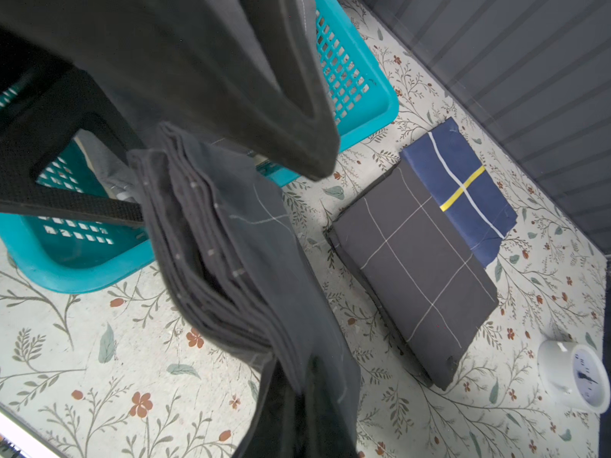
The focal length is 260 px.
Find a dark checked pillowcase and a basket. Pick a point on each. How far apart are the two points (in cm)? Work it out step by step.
Dark checked pillowcase: pixel (394, 237), depth ≈ 34.6 cm
Basket: pixel (363, 96), depth ≈ 31.0 cm
Difference across the image ≈ 16.8 cm
Depth difference = 34.6 − 31.0 = 3.6 cm
Total distance = √(difference across the image² + depth difference²) = √(16.8² + 3.6²) = 17.2 cm
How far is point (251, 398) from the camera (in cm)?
25.5
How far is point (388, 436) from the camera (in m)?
0.284
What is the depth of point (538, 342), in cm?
41.4
